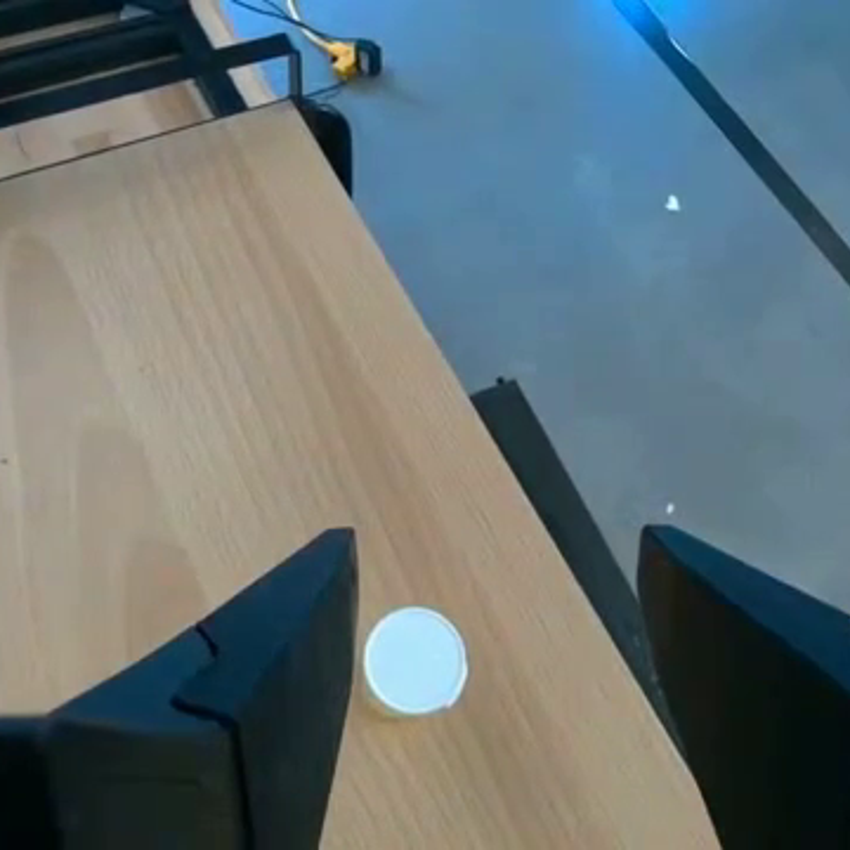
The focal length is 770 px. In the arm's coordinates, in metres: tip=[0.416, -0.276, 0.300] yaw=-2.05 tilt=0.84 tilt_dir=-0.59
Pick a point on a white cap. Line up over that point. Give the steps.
White cap: at (414, 645)
Where the gripper would land: (433, 669)
Gap right in the image ≈ -0.005 m
Gap up in the image ≈ 0.005 m
Image right, in the arm's axes = (cos(yaw), sin(yaw)) = (cos(-2.05), sin(-2.05)) = (-0.461, -0.887)
Image up, in the arm's axes = (-sin(yaw), cos(yaw)) = (0.887, -0.461)
Move = gap right * image right + gap up * image up = -0.005 * (-0.461, -0.887) + 0.005 * (0.887, -0.461) = (0.007, 0.002) m
Target = tip + move = (0.416, -0.276) + (0.007, 0.002) = (0.423, -0.274) m
Length of the move = sqrt(0.007^2 + 0.002^2) = 0.007 m
Lined up already (within 0.02 m)? 0.007 < 0.02, so yes
